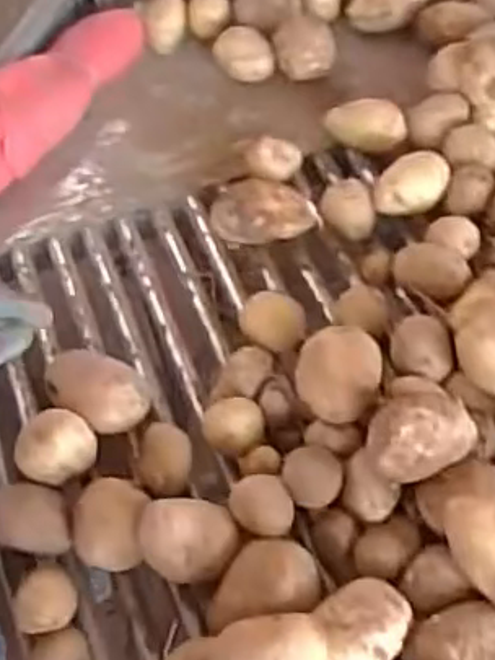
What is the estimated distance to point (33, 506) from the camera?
67.9cm

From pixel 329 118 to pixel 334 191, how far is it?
0.278 feet

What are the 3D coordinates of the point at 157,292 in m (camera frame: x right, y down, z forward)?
(-0.080, -0.033, 0.828)

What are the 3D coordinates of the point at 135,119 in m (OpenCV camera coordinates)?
(-0.113, -0.213, 0.950)

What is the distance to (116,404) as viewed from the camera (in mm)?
711

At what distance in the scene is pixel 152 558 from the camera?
0.635 metres

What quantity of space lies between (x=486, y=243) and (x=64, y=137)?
16.48 inches

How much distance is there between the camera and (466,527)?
0.595 m

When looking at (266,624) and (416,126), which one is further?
(416,126)

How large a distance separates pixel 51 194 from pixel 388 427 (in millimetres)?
423

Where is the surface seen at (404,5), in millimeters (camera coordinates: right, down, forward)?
(168, -347, 1011)

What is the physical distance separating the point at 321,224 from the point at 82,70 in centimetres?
30.9

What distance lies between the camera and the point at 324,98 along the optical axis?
3.243ft

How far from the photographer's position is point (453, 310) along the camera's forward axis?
2.443 ft

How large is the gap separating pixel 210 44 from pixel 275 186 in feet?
0.789

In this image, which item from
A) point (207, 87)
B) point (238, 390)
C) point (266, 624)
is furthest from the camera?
point (207, 87)

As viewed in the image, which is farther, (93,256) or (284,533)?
(93,256)

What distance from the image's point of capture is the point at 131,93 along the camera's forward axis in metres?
0.965

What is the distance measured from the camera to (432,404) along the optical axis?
0.645 metres

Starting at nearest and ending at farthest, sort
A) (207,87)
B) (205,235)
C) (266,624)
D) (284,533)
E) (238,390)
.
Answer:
(266,624)
(284,533)
(238,390)
(205,235)
(207,87)

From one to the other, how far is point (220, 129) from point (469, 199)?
0.870ft

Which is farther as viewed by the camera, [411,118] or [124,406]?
[411,118]

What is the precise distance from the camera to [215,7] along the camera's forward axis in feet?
3.292
